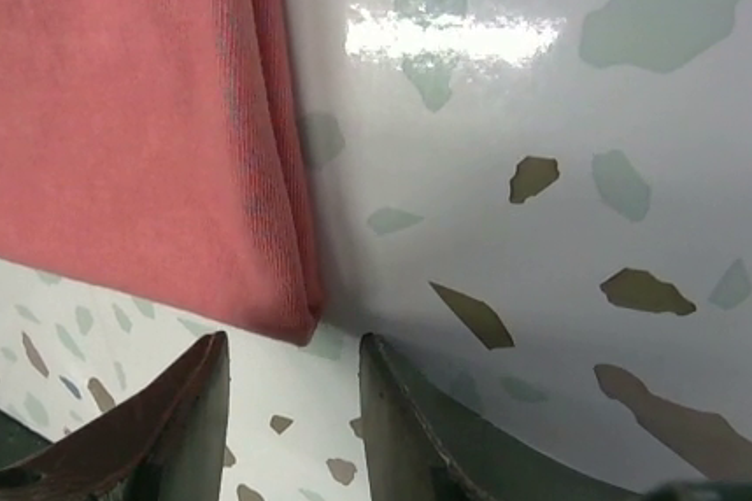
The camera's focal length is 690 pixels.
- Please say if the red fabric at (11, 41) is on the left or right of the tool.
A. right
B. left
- B.
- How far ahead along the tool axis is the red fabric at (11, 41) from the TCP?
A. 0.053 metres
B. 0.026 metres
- A.
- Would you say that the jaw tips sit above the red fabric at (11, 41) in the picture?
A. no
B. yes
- A.
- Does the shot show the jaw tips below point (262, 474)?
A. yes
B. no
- B.
